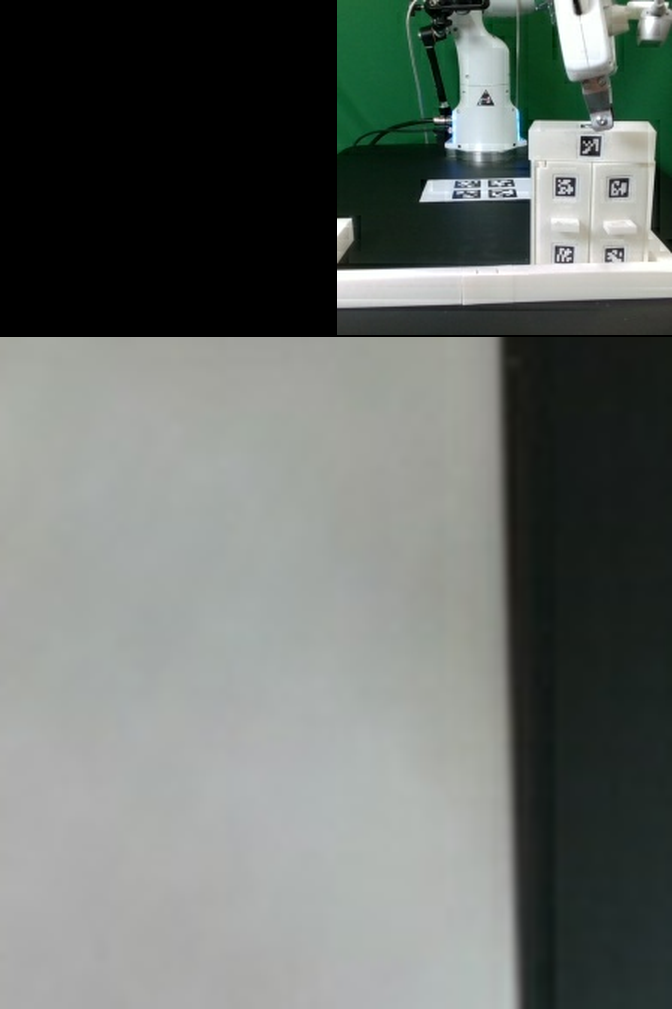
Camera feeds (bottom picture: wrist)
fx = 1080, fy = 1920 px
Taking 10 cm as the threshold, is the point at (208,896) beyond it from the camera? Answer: no
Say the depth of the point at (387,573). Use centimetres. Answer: 7.9 cm
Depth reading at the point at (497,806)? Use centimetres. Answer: 8.2 cm
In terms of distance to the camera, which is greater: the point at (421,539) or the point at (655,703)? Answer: the point at (655,703)
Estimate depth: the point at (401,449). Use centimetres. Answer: 7.8 cm
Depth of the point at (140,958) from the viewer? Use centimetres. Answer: 8.0 cm
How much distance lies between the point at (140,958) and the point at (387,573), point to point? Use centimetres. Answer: 2.4 cm
